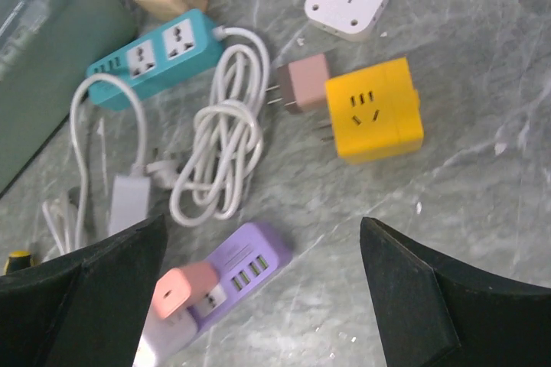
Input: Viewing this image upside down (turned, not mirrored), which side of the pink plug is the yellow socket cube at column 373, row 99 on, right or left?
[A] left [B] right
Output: [A] left
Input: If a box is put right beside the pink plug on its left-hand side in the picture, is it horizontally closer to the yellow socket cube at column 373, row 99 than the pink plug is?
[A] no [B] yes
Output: [A] no
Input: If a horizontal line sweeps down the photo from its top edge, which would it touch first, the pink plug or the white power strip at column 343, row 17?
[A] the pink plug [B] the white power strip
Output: [B] the white power strip
